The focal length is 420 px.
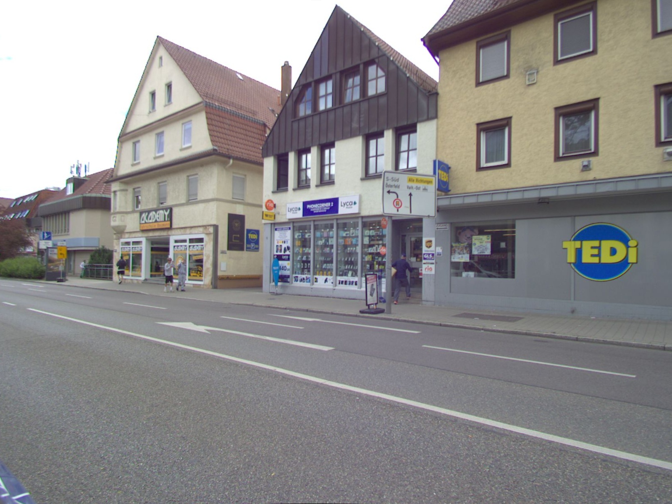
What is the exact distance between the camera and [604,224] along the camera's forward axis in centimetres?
1128

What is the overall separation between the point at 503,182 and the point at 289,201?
9140mm

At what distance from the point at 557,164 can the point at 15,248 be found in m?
54.9

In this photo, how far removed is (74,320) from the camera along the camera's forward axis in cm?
991

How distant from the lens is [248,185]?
78.3ft

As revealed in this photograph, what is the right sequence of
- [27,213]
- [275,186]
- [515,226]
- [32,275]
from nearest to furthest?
1. [515,226]
2. [275,186]
3. [32,275]
4. [27,213]

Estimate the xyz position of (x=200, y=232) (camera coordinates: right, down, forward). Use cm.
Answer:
(-751, -108, 2292)

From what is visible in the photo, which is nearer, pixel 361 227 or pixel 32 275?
pixel 361 227

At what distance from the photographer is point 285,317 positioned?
11.6 metres

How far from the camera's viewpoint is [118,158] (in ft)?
97.0

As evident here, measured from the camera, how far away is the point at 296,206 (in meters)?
18.2

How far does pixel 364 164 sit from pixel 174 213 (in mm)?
13649

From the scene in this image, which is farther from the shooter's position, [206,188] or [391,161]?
[206,188]

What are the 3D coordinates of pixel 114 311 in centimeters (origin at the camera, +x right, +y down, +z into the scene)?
(-653, 172, 1212)

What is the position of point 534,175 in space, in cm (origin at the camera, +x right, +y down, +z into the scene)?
(575, -215, 1240)

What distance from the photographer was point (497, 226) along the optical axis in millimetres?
14150

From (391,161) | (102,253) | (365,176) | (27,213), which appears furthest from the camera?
(27,213)

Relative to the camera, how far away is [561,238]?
39.1 feet

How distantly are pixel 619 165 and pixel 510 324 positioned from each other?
5093mm

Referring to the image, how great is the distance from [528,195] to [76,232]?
45.3 meters

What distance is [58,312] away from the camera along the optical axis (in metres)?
11.7

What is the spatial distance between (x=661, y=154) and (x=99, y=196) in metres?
44.7
